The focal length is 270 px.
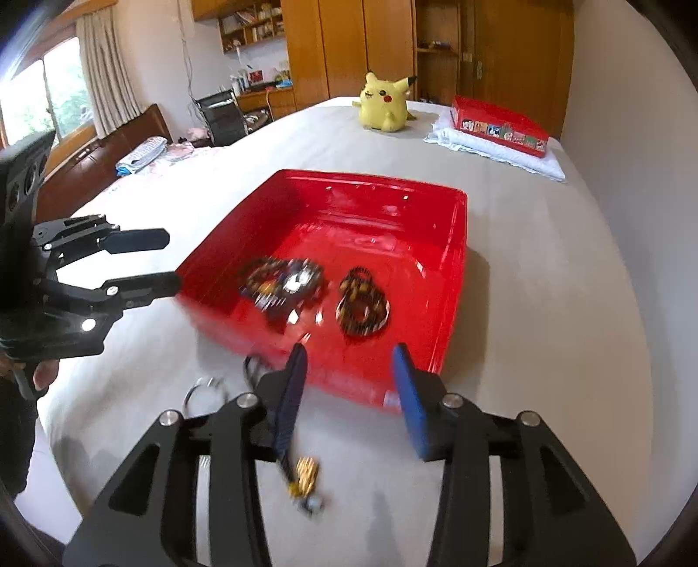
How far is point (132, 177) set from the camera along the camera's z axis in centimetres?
144.0

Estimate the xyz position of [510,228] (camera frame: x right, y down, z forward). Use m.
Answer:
(0.227, -0.081, 0.326)

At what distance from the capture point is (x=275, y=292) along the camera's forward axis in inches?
10.21

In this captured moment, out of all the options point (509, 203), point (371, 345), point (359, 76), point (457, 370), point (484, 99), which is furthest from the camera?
point (484, 99)

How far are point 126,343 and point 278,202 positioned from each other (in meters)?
0.28

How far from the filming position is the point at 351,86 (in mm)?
1713

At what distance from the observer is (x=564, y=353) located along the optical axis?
0.20 meters

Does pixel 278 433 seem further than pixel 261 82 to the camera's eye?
No

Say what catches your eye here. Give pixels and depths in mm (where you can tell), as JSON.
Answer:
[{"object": "gold charm", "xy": [306, 473], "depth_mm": 160}, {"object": "bangle", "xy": [205, 393]}]

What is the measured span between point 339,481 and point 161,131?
9.683 feet

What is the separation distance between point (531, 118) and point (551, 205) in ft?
7.50

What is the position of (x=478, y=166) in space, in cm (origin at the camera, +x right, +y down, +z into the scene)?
(25.7, -23.9, 45.6)

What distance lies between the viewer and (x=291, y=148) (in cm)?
55.7

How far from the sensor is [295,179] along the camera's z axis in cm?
34.0

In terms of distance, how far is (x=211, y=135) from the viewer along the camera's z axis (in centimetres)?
201.8

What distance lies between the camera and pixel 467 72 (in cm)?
160.1

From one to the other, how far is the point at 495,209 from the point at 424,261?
17.8 cm

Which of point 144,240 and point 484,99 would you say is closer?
point 144,240
